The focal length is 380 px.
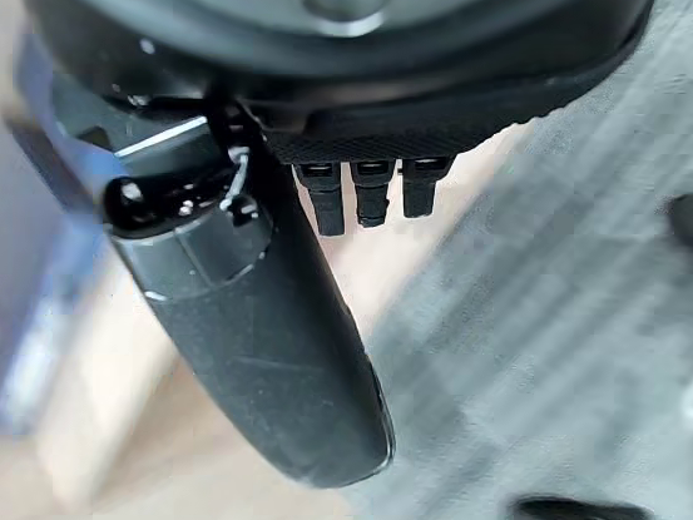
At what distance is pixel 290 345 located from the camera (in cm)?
7.3

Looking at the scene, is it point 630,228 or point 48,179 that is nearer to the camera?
point 48,179

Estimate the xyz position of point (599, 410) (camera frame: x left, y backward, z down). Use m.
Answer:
(-0.356, -0.548, 0.212)

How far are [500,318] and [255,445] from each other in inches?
23.80

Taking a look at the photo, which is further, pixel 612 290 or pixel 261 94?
pixel 612 290

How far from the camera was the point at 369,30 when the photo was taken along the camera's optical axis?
4.5cm

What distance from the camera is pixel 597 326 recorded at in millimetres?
550

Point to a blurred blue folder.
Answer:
[26,254]

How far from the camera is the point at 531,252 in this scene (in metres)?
0.600

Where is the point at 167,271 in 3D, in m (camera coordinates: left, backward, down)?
(0.029, -0.061, 0.002)

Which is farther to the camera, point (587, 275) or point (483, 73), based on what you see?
point (587, 275)

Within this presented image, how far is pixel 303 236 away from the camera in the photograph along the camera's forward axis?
7.5 centimetres

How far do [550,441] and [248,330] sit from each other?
0.660 m

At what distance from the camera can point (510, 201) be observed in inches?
24.21

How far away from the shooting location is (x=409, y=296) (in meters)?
0.713

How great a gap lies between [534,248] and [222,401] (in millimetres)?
609

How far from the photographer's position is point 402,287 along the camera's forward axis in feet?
2.262

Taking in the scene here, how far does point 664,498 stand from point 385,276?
478 mm
